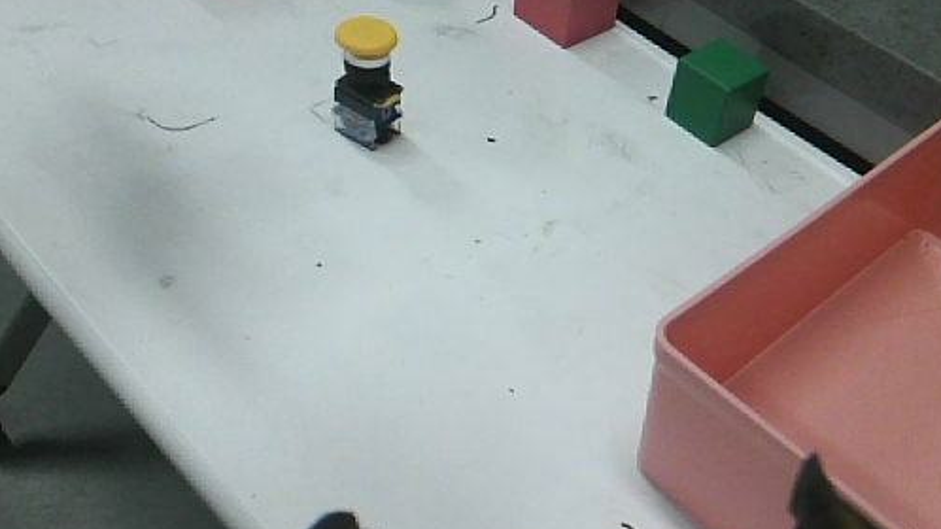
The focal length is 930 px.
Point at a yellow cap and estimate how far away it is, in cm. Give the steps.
Position in the image: (367, 36)
Edge pixels: (335, 32), (397, 42)
Apparent size = sqrt((397 - 335)^2 + (42 - 32)^2) = 63 px
True size ≈ 3.7 cm
Depth = focal length * true size / apparent size = 930 * 3.7 / 63 = 54.6 cm
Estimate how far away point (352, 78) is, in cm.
58.7
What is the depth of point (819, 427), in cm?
50.7
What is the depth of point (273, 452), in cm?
45.3
